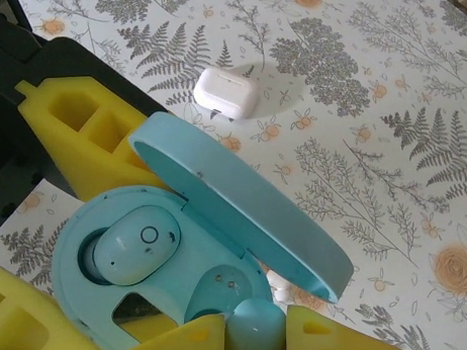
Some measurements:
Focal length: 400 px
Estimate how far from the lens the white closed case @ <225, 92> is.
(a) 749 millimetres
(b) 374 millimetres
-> (b)
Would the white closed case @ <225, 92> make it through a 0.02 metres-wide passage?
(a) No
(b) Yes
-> (a)
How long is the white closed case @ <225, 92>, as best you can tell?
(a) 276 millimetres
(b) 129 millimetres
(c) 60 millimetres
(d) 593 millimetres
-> (c)
